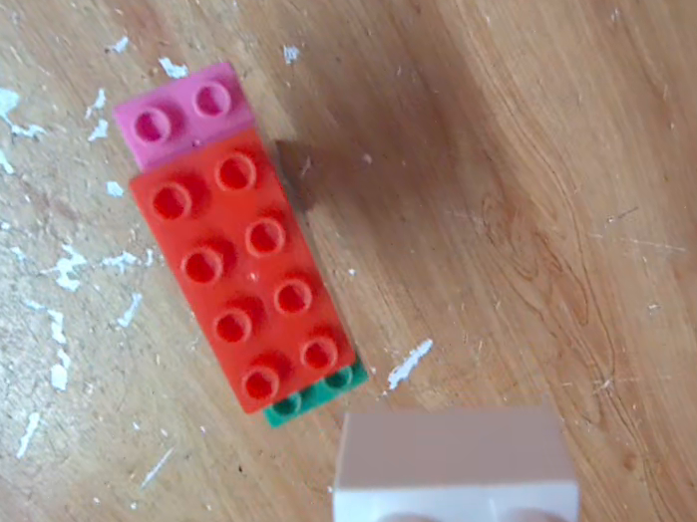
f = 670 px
1. Which is farther out, the spot at 255,258 or the spot at 485,434?
the spot at 255,258
2. What's the camera's distance to the spot at 654,282 in mm?
~315 millimeters
3. is the spot at 322,372 nearer to camera compared to the spot at 367,38
Reply YES or NO.
YES
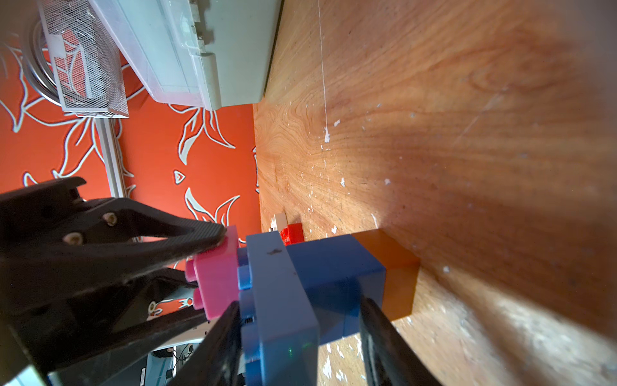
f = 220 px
4. Which is farther out, the spot at 67,100 or the spot at 369,240?
the spot at 67,100
5. What's the camera's distance to the spot at 167,229 in mm?
~146 millimeters
6. is the spot at 333,86 nearer to camera compared to the spot at 362,109
Reply YES or NO.
NO
